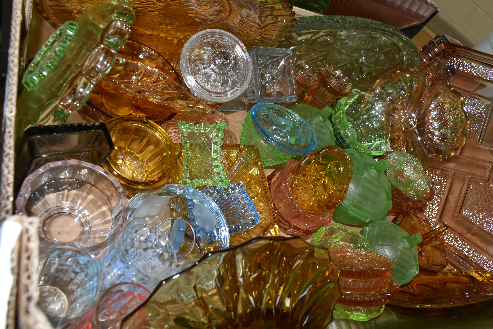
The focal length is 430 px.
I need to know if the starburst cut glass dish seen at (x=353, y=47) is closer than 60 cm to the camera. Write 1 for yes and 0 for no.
0
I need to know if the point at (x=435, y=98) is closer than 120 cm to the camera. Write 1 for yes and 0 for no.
1
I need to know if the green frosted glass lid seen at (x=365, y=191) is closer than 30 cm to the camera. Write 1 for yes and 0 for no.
0
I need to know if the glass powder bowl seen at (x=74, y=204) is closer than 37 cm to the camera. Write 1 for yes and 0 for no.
0
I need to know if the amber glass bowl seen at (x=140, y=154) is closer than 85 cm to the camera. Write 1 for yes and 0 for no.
1
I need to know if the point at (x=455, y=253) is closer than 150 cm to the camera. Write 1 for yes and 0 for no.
1
